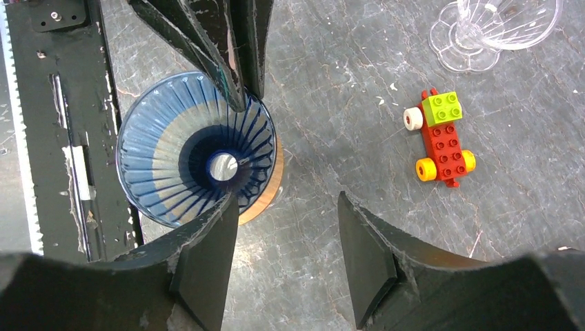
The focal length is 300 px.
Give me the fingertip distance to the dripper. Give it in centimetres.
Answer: 9.6 cm
